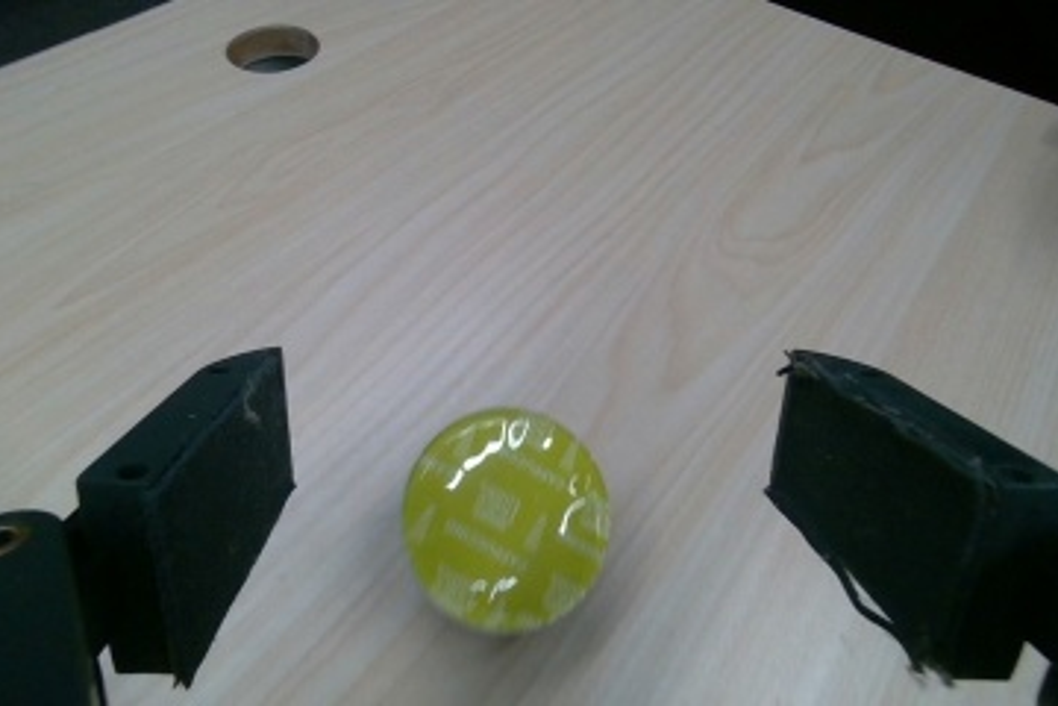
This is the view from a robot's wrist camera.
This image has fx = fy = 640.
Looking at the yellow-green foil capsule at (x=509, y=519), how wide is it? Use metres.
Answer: 0.049
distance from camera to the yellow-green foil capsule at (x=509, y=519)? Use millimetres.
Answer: 146
